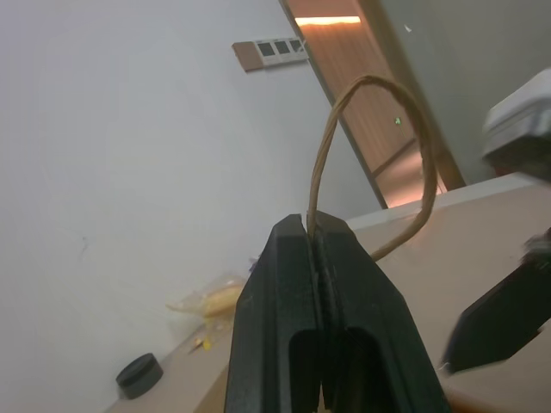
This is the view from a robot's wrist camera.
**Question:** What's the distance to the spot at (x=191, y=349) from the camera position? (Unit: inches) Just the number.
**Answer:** 24.4

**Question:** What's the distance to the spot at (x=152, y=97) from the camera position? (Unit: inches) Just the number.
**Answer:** 31.6

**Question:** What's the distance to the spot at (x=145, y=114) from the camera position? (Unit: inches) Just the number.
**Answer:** 30.9

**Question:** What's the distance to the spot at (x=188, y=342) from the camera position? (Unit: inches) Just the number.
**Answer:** 25.9

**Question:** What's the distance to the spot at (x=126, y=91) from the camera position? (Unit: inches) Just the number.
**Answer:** 30.6

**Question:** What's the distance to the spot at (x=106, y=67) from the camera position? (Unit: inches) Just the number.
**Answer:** 30.4

